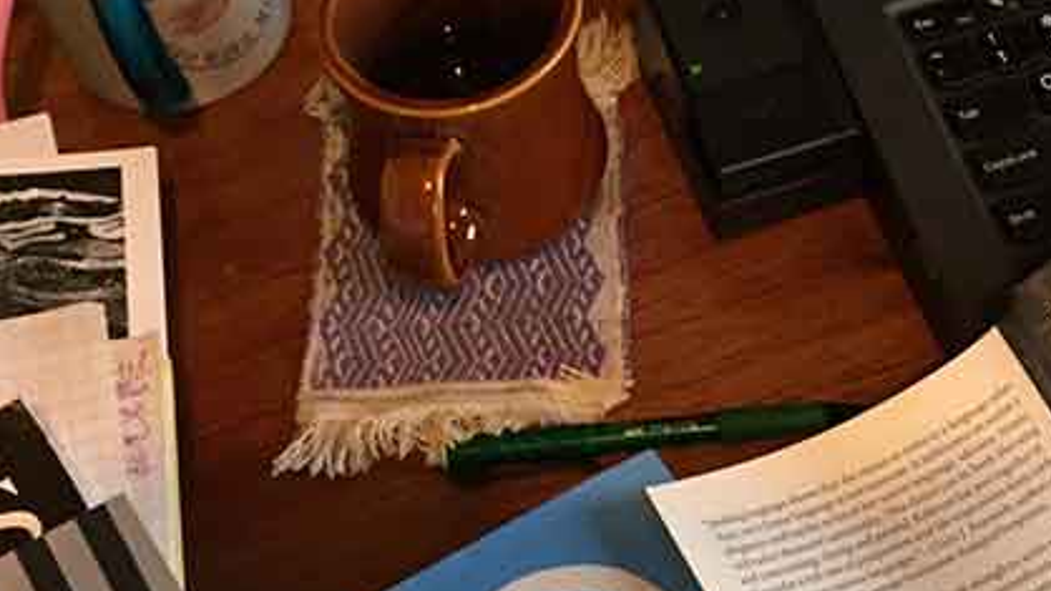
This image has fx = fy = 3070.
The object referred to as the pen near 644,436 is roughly 13.5 centimetres long.
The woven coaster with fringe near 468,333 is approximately 13.6 centimetres in width.
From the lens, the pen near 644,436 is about 98.4 centimetres away.
